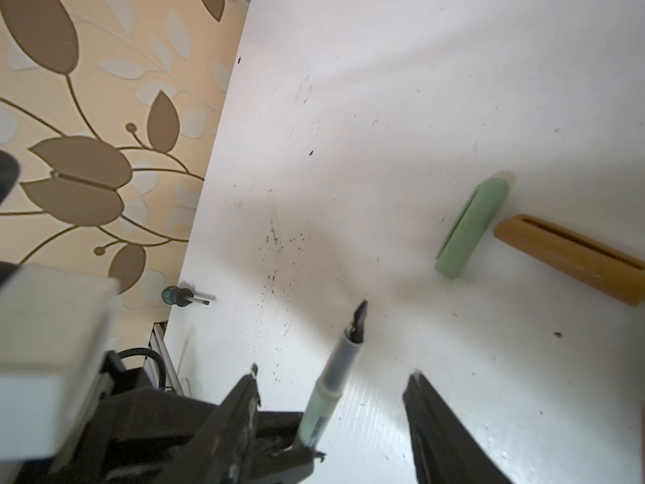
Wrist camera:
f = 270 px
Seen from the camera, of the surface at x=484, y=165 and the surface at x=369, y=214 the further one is the surface at x=369, y=214.
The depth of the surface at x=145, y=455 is 11.1 cm.
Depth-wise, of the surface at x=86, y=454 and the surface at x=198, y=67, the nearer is the surface at x=86, y=454.
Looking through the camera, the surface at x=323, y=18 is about 32.5 cm away.
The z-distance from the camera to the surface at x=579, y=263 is 11.3 cm.
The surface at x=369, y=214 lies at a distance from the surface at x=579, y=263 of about 13.1 cm.
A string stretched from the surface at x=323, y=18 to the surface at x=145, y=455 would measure 40.4 cm.
